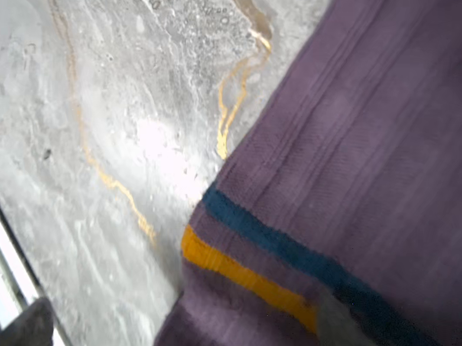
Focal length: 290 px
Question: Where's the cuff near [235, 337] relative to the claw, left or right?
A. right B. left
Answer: A

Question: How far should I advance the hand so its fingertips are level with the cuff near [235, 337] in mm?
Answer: 7 mm

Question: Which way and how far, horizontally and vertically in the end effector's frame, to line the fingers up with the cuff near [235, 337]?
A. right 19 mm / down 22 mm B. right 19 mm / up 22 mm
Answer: A

